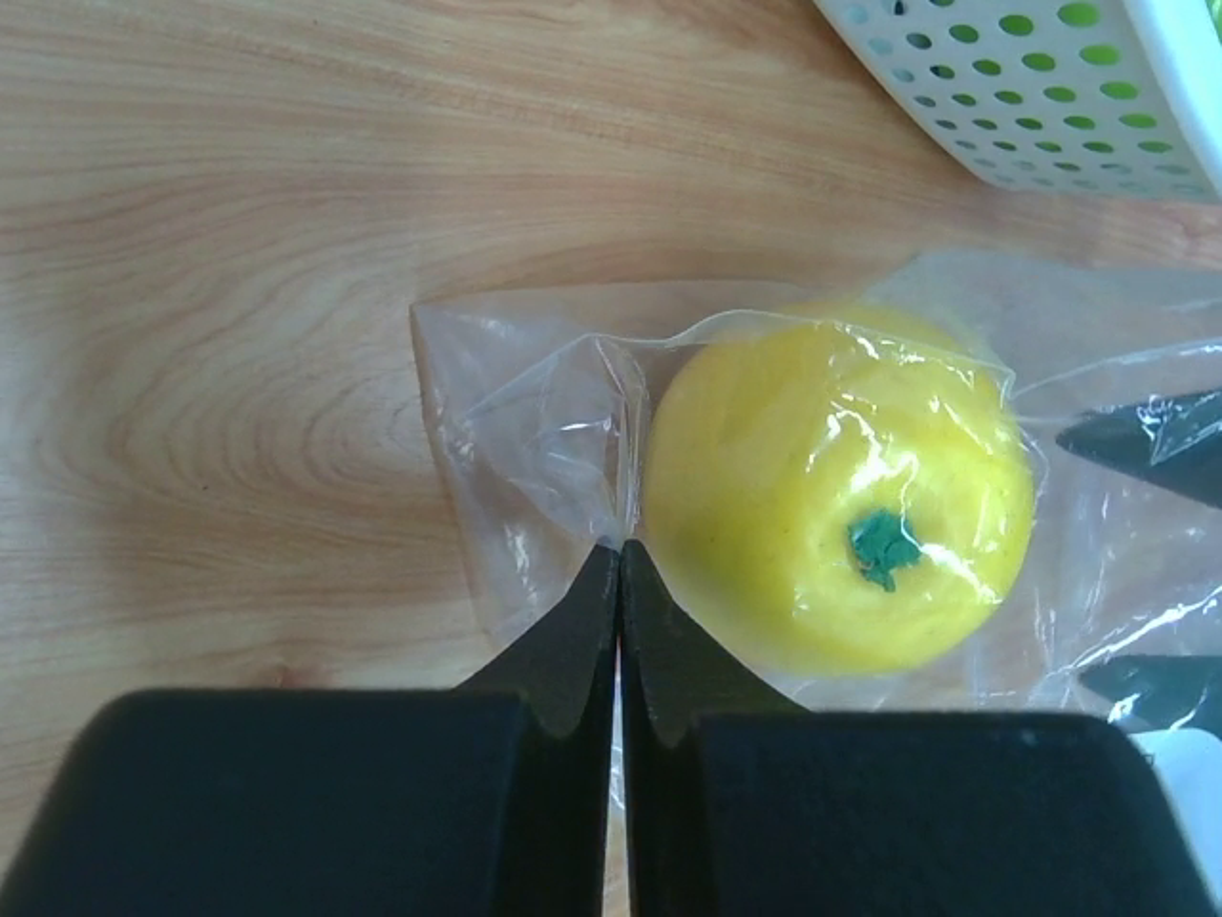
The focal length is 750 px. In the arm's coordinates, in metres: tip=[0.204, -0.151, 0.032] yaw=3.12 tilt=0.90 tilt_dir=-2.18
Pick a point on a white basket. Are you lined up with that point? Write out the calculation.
White basket: pixel (1093, 96)
Going straight down, the gripper lands at: (570, 546)
Error right in the image ≈ 0.093 m
Error up in the image ≈ 0.097 m
Image right, in the arm's axes = (cos(yaw), sin(yaw)) = (cos(3.12), sin(3.12)) = (-1.000, 0.022)
Image up, in the arm's axes = (-sin(yaw), cos(yaw)) = (-0.022, -1.000)
Move = error right * image right + error up * image up = 0.093 * (-1.000, 0.022) + 0.097 * (-0.022, -1.000) = (-0.095, -0.095) m
Goal = tip + move = (0.204, -0.151) + (-0.095, -0.095) = (0.109, -0.246) m
Distance to move = sqrt((-0.095)^2 + (-0.095)^2) = 0.134 m
Lined up (within 0.02 m)? 0.134 >= 0.02, so no
